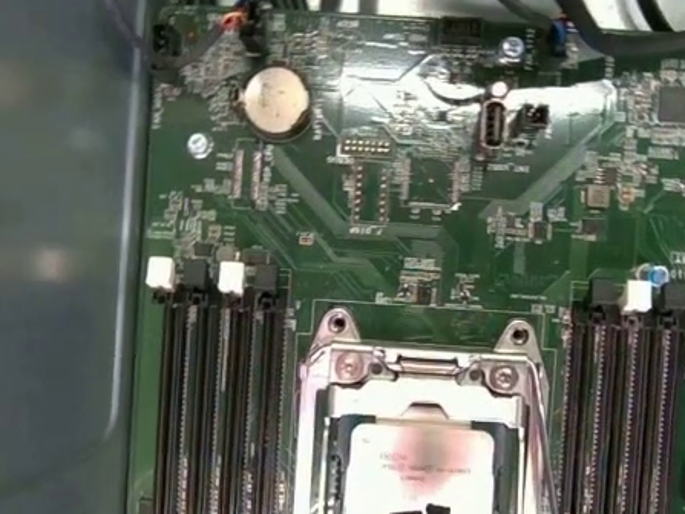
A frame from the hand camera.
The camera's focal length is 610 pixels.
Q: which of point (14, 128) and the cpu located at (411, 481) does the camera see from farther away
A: the cpu located at (411, 481)
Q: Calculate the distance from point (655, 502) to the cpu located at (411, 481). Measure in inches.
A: 3.0 in
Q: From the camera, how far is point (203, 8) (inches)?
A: 7.7 in
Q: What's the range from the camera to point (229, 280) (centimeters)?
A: 17.4 cm
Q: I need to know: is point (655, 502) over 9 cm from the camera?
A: yes
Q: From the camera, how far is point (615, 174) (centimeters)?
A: 18.2 cm
